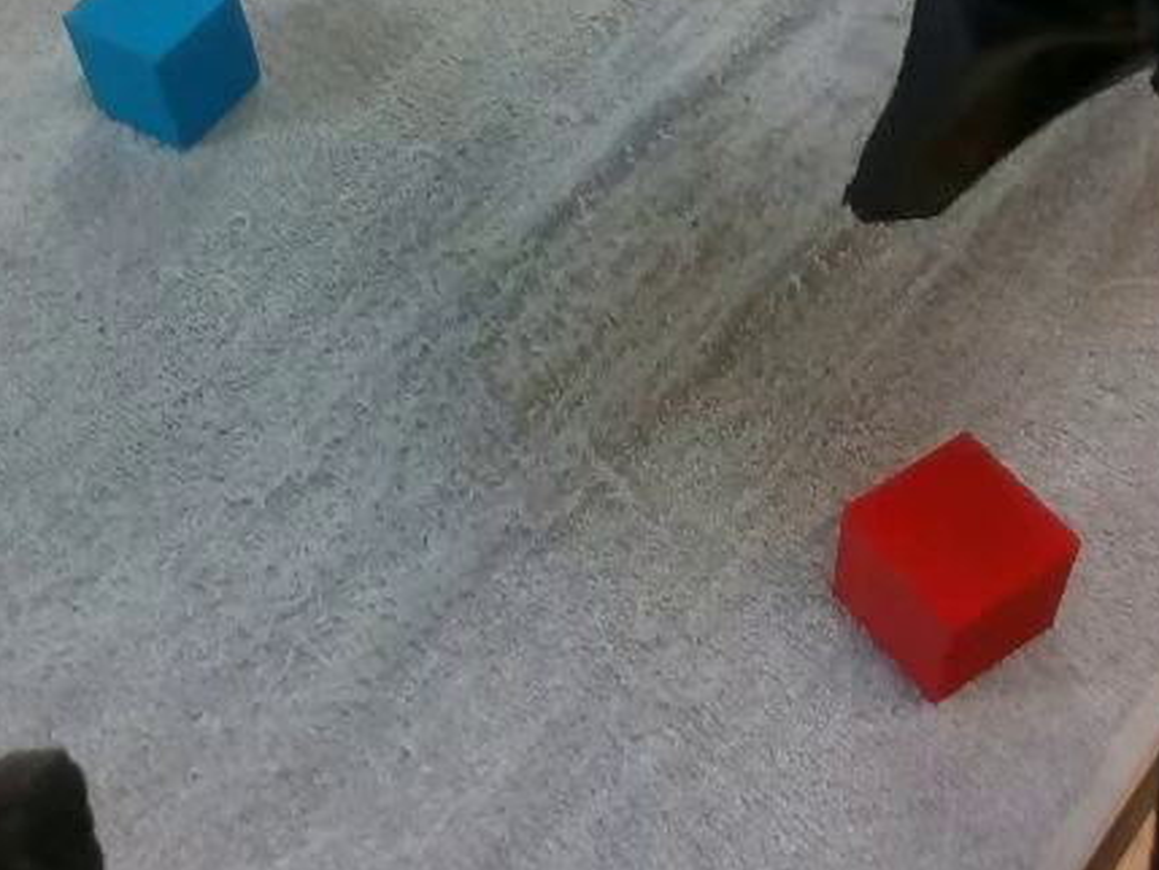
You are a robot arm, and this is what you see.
(1) Scrolling through this picture from its lower end, which of the red cube @ (957, 566) or the blue cube @ (160, 44) do you come across first?
A. the blue cube
B. the red cube
Solution: B
(2) Should the operator aim the camera further right or left to frame the blue cube @ (160, 44) in the middle?
A. right
B. left
Solution: B
(3) Scanning the photo from top to bottom, which of the red cube @ (957, 566) or the blue cube @ (160, 44) would you reach last?
A. the blue cube
B. the red cube
Solution: B
(4) Suppose each object is pasted where the other one was. Is the blue cube @ (160, 44) now to the left or right of the red cube @ (957, 566)?
A. left
B. right
Solution: B
